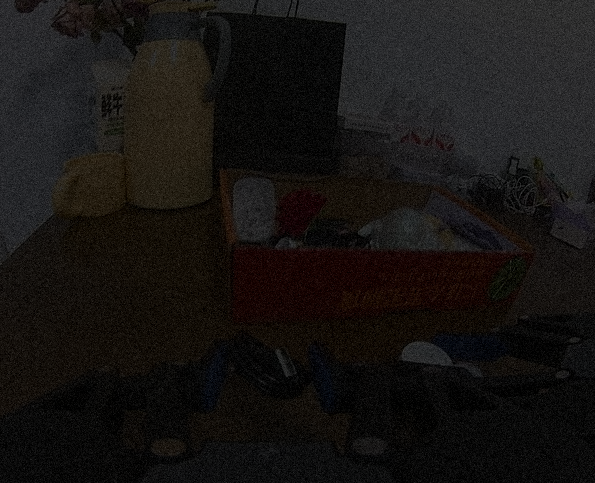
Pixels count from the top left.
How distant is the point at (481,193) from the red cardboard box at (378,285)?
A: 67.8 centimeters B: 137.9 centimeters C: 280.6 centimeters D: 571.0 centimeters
A
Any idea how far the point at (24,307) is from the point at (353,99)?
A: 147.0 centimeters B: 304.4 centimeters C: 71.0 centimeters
C
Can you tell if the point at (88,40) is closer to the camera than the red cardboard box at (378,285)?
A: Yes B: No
B
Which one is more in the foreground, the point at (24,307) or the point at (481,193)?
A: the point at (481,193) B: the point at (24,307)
B
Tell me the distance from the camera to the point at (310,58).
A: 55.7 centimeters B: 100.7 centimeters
A
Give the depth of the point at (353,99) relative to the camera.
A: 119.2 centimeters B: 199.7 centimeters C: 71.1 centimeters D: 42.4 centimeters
C
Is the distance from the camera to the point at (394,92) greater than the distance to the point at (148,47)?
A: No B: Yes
B
